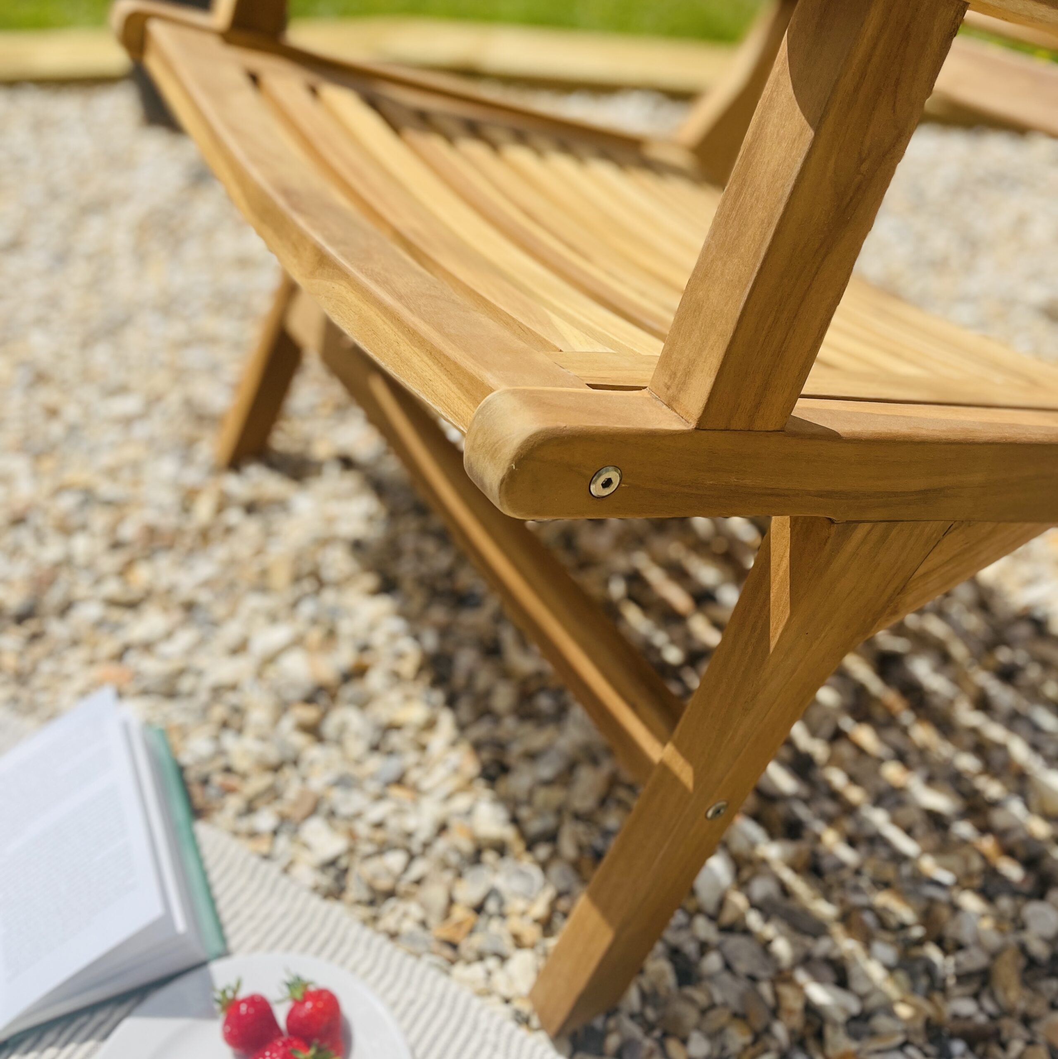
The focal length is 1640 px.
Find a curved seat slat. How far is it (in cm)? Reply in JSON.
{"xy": [341, 239], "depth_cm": 100.5}
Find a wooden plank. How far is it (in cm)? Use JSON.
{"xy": [726, 742], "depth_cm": 104.1}
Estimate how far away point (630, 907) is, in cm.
110.7
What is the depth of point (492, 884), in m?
1.291
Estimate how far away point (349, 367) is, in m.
1.420
